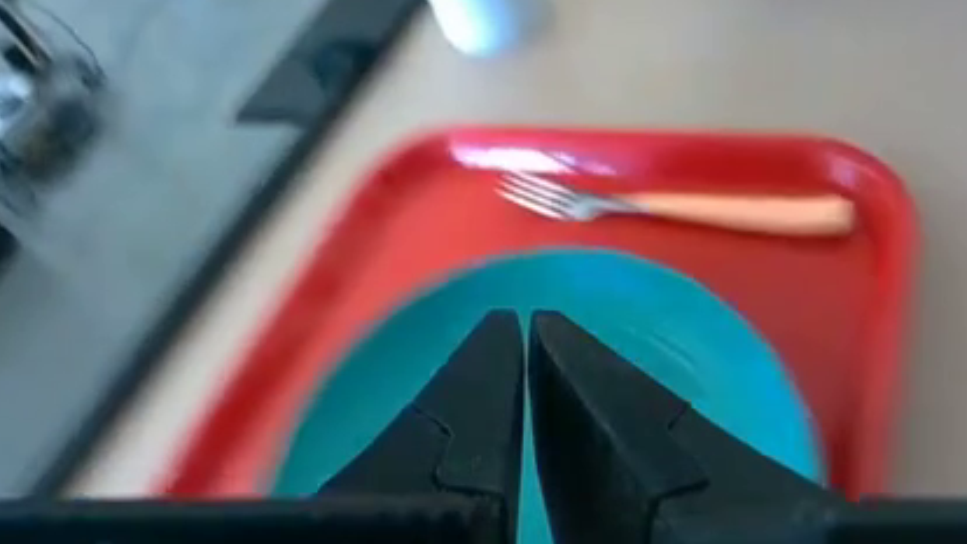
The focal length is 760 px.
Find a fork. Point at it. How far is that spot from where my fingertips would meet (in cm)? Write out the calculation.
Where the fingertips would meet: pixel (525, 343), depth ≈ 11.0 cm
Fork: pixel (683, 206), depth ≈ 43.0 cm
Forward = object depth - fingertip depth = 43.0 - 11.0 = 32.0 cm
Right of the fingertips ≈ 12.0 cm
Down from the fingertips ≈ -2.2 cm
Total distance = √(forward² + right² + down²) = √(32.0² + 12.0² + (-2.2)²) = 34.2 cm
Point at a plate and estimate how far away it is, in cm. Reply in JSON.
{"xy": [683, 367], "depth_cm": 35.4}
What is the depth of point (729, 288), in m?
0.399
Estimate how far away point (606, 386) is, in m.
0.079
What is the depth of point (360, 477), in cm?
6.1
